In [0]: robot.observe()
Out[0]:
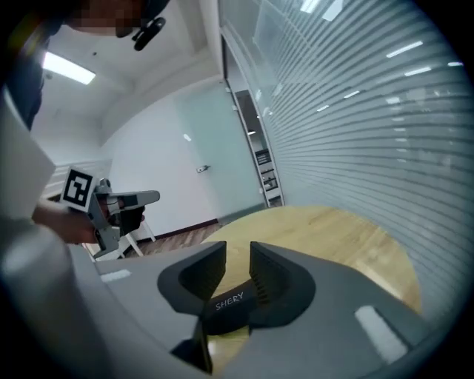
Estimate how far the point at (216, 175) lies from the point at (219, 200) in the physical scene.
approximately 0.43 m
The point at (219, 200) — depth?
approximately 1.86 m
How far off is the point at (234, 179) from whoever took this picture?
approximately 1.78 m
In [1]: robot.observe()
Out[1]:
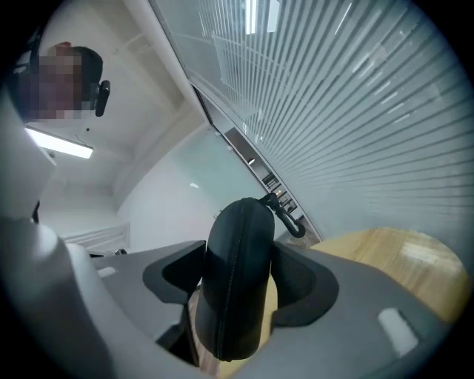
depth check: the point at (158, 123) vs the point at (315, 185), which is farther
the point at (158, 123)
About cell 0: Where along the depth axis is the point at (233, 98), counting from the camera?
approximately 1.47 m
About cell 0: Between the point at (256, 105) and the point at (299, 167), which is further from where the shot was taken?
the point at (256, 105)
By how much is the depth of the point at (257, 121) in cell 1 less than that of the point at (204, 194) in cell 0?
1.25 m
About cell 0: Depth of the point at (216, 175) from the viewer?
approximately 1.76 m
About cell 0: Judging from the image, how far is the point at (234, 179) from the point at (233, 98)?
approximately 1.28 m
